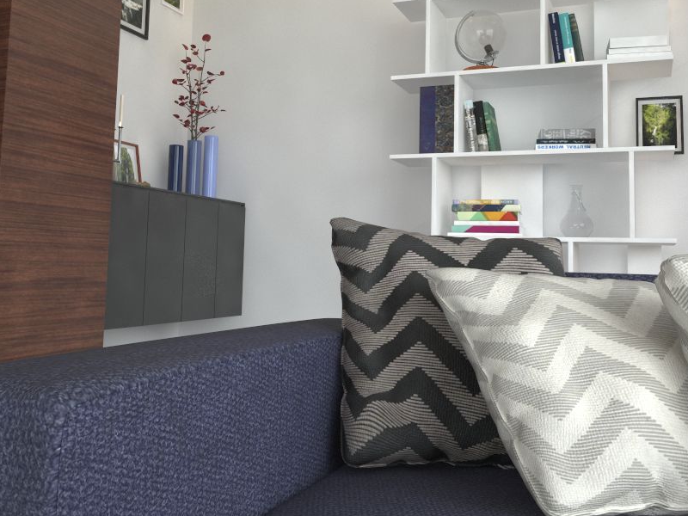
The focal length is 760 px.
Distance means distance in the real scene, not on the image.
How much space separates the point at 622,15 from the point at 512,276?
2588 mm

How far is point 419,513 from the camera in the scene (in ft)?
3.04

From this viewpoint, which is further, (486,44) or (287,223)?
(287,223)

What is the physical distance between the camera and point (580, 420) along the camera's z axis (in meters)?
0.94

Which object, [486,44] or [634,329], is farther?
[486,44]

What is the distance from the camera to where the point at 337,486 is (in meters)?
1.08

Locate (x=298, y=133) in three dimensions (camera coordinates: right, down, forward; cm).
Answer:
(-23, -64, 387)

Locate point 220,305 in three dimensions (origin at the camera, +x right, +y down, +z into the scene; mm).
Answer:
(-606, 233, 3743)

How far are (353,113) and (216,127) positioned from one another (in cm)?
80

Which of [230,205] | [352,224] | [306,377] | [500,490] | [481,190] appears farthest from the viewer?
[230,205]

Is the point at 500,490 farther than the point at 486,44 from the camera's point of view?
No

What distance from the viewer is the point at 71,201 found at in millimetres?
2675

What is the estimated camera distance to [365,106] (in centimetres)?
374

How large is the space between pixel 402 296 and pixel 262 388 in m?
0.32

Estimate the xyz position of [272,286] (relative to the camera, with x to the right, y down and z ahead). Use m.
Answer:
(-0.37, 0.15, 3.91)

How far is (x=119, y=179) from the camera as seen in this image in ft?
11.6

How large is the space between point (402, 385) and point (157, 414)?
18.5 inches

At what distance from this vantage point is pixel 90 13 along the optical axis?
8.92ft

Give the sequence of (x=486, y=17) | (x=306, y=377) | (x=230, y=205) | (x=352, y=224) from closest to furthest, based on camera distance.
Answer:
(x=306, y=377), (x=352, y=224), (x=486, y=17), (x=230, y=205)

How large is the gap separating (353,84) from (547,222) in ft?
3.83

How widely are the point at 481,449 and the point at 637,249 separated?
2361mm

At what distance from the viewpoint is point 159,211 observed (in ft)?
10.6

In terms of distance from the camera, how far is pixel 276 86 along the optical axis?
12.9 feet
